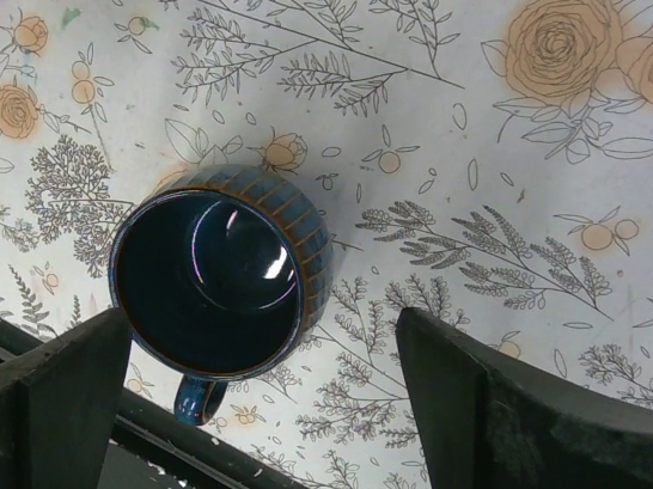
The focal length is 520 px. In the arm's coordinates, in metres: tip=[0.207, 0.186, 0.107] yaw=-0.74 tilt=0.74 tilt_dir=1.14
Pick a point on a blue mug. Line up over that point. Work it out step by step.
Blue mug: at (219, 270)
Spot straight below the gripper: (291, 289)
Error right in the image ≈ -0.048 m
Error up in the image ≈ -0.006 m (measured in the arm's xy plane; from this camera angle, the point appears above the landing spot)
Image right, in the arm's axes = (cos(yaw), sin(yaw)) = (cos(-0.74), sin(-0.74)) = (0.738, -0.674)
Image up, in the arm's axes = (-sin(yaw), cos(yaw)) = (0.674, 0.738)
Move = error right × image right + error up × image up = -0.048 × (0.738, -0.674) + (-0.006) × (0.674, 0.738) = (-0.039, 0.028) m
Target = tip + move = (0.207, 0.186) + (-0.039, 0.028) = (0.168, 0.214) m
Length of the move = √((-0.039)² + 0.028²) = 0.048 m
Lined up before moving (within 0.02 m)? 0.048 ≥ 0.02, so no
